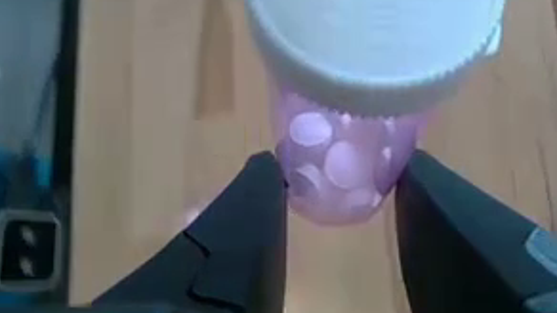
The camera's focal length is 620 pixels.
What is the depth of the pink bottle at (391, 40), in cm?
6.6
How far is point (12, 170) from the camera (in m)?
0.408
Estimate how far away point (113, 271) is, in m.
0.382
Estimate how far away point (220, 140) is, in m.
0.368
